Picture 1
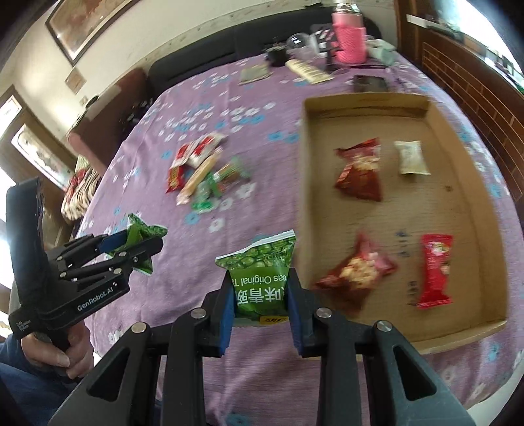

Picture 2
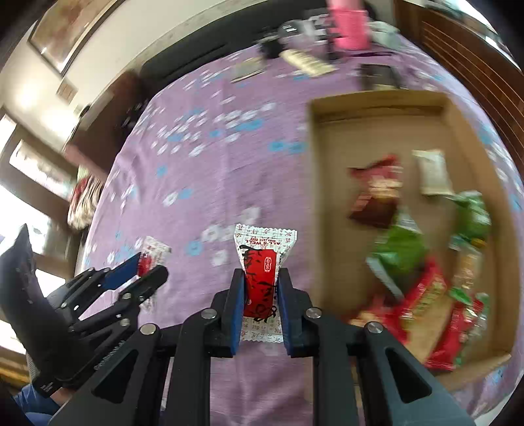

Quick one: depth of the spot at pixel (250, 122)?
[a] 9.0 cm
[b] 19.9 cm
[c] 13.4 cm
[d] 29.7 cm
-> [d]
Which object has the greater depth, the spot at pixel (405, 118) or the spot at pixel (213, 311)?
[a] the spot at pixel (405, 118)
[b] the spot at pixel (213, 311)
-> [a]
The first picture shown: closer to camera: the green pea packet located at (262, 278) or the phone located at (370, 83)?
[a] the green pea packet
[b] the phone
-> [a]
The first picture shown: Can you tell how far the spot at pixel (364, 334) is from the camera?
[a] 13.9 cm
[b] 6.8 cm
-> [b]
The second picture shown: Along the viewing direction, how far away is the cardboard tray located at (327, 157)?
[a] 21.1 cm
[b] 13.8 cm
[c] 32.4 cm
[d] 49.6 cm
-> [a]
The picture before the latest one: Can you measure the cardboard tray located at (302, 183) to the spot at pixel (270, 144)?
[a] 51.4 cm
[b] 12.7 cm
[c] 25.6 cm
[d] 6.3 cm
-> [b]
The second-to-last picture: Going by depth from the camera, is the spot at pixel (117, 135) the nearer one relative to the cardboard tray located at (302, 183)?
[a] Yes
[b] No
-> [b]
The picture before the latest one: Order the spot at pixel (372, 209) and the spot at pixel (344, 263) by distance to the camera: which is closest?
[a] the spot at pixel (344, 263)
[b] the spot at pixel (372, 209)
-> [a]
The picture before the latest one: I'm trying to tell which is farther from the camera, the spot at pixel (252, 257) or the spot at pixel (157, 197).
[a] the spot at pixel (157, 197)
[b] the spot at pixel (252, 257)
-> [a]
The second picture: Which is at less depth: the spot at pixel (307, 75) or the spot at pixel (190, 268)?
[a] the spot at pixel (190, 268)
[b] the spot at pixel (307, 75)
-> [a]
